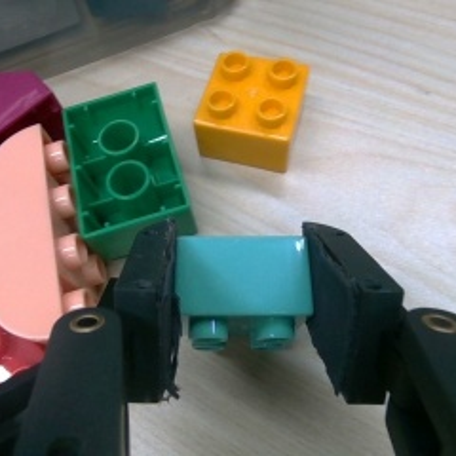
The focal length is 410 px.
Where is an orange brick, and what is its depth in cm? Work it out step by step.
Pixel: (253, 109)
Endpoints: (236, 162), (261, 56)
Size in the image = sqrt((261 - 236)^2 + (162 - 56)^2) = 109 px
Physical size ≈ 3.6 cm
Distance from the camera = focal length * physical size / size in the image = 410 * 3.6 / 109 = 13.5 cm
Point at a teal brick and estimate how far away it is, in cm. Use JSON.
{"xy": [240, 272], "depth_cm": 8.9}
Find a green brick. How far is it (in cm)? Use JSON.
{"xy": [126, 171], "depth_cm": 10.8}
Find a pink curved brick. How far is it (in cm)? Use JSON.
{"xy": [19, 236], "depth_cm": 10.7}
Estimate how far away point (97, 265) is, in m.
0.103
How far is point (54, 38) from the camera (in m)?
0.170
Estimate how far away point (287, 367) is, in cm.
11.7
